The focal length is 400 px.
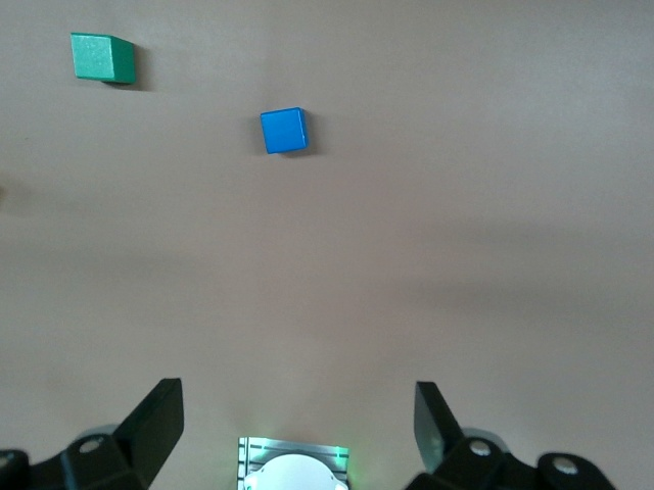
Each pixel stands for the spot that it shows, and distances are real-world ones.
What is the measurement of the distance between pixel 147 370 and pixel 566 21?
2.580ft

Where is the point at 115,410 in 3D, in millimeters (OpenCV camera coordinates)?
(-374, 288, 686)

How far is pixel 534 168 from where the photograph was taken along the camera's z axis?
1.754 feet

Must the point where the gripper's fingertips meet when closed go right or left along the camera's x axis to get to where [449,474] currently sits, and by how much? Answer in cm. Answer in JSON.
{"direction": "right", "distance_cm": 4.0}

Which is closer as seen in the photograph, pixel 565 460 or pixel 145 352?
pixel 565 460

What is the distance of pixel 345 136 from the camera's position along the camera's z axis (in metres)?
0.53

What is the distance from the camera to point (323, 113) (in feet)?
1.72

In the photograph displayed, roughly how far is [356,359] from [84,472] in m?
0.56

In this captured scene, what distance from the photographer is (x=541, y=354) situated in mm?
621

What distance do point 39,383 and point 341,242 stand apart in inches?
22.81

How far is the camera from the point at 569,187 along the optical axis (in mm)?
540

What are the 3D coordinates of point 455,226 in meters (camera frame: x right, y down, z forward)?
(0.179, -0.029, 0.563)

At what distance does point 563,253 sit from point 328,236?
342 mm

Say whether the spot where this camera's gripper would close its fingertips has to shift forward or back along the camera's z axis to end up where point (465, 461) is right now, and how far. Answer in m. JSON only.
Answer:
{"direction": "back", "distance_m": 0.064}

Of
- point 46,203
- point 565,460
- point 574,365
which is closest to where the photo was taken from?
point 565,460

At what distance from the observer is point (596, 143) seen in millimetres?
522

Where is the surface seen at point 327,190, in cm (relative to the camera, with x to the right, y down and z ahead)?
(-0.3, -7.9, 55.5)

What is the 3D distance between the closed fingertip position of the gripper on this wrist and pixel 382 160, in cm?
42.3

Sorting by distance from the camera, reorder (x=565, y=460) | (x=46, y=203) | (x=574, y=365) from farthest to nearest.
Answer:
(x=574, y=365)
(x=46, y=203)
(x=565, y=460)

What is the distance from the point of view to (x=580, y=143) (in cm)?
52.2

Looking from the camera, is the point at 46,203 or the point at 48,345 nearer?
the point at 46,203

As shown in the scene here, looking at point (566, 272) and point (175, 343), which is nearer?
point (566, 272)

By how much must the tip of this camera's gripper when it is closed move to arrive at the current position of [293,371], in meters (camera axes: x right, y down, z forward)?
(-0.048, 0.145, 0.484)

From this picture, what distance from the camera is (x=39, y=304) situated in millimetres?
628

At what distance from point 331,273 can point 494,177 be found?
265mm

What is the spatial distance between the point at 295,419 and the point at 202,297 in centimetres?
26.6

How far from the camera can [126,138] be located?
0.54m
